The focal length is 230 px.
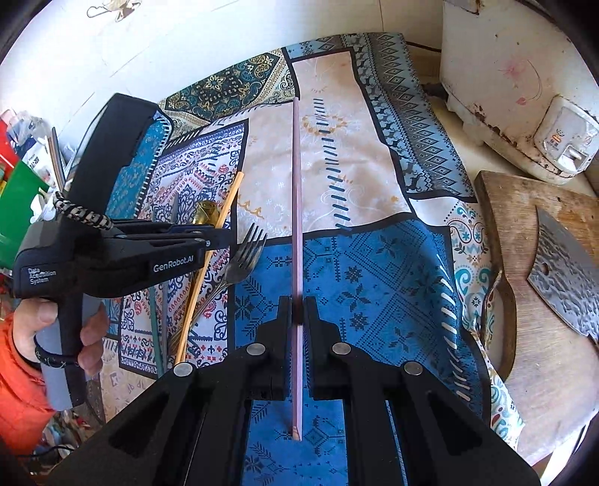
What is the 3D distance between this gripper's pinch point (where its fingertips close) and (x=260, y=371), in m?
0.06

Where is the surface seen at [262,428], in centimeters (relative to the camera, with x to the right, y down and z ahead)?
(-2.5, 15.1, 14.7)

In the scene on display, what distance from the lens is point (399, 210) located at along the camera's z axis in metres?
0.17

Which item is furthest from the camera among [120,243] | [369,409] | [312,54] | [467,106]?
[312,54]

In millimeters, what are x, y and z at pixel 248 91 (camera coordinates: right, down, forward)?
(-72, -252, 307)

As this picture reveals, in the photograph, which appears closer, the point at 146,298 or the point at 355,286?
the point at 355,286

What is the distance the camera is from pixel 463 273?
151 mm

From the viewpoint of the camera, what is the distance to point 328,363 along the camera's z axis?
0.239ft

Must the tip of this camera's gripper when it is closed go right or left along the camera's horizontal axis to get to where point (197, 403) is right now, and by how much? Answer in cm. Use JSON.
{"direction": "left", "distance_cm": 3.3}

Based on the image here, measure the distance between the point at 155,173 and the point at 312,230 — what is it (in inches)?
10.95

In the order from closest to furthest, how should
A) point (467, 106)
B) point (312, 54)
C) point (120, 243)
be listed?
point (120, 243), point (467, 106), point (312, 54)

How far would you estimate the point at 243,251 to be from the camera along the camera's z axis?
21.1cm

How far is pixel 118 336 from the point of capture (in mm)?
217

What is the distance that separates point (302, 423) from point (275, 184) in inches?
8.71

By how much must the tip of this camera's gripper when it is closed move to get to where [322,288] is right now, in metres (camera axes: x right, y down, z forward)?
(0.023, -0.004, 0.051)

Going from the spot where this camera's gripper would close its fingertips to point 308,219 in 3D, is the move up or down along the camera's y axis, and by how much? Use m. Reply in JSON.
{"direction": "up", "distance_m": 0.061}

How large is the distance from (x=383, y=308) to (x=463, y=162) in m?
0.18

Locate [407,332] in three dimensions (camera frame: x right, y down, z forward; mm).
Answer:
(86, 64, 150)

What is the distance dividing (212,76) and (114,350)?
424 millimetres

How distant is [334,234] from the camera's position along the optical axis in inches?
7.65

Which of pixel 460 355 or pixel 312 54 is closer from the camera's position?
pixel 460 355

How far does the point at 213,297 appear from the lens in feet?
0.66

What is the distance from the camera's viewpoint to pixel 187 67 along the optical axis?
0.26 meters

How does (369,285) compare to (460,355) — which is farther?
(369,285)

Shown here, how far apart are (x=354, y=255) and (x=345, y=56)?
0.960 feet

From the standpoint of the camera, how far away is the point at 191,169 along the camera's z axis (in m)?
0.28

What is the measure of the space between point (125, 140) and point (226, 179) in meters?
0.17
